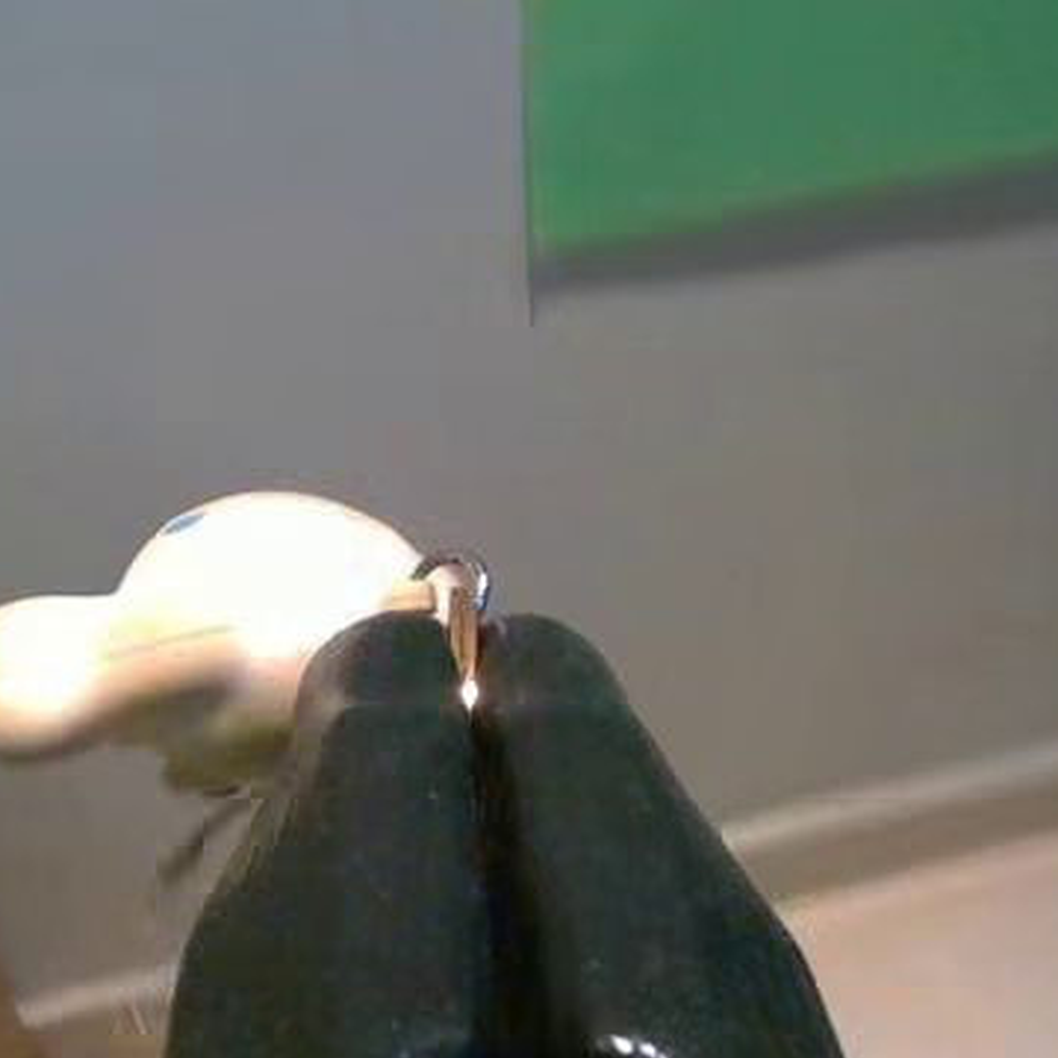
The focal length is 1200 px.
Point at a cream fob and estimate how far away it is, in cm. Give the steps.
Location: (175, 646)
Opposite edges: (1, 754), (412, 548)
Apparent size = √((412 - 1)² + (754 - 548)²) = 460 px
Actual size ≈ 4.2 cm
Distance = focal length × actual size / apparent size = 1200 × 4.2 / 460 = 11.0 cm
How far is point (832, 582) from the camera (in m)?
0.793
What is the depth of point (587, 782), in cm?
6.8
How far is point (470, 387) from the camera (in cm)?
62.1
